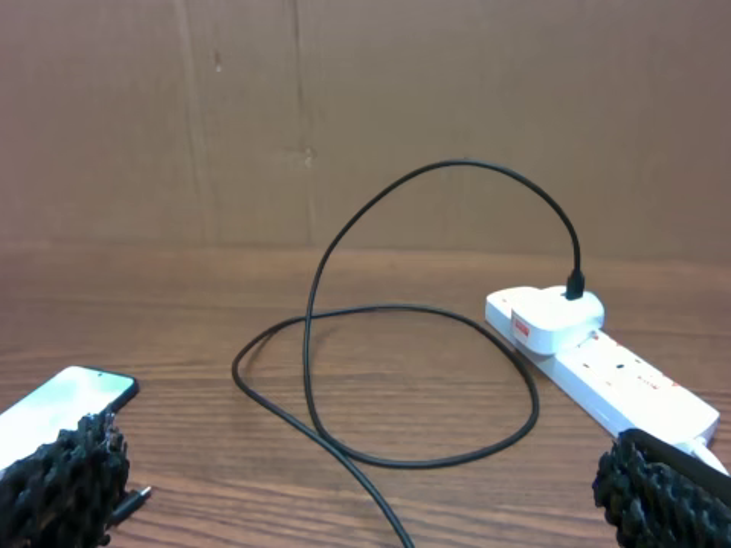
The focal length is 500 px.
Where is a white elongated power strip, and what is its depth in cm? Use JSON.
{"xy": [617, 386], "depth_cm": 34.0}
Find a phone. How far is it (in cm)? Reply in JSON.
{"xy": [81, 393], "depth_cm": 38.4}
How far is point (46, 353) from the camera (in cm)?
44.8
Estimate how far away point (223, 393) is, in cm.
39.2
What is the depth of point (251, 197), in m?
0.635
